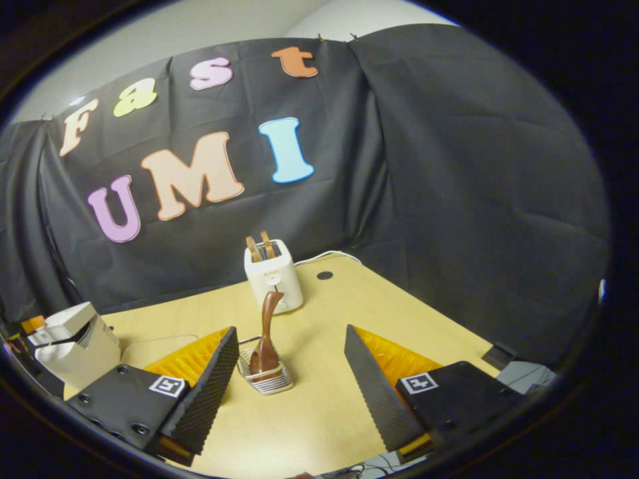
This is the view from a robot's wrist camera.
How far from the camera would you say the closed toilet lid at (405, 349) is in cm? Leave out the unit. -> no closed toilet lid in this image
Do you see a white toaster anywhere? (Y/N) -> Y
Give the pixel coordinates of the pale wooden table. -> (333, 399)
